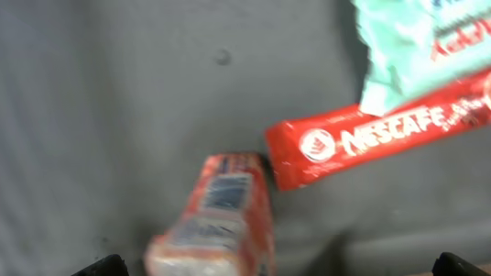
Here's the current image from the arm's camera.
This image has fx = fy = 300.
Would shifting the gripper to the left, as the camera sees it, shrink its sideways misalignment with the small packet at pixel x=434, y=40?
no
Which direction, right or left, is a sideways-moving arm going if it passes over the small packet at pixel x=434, y=40 before the red sachet at pixel x=327, y=142?
left
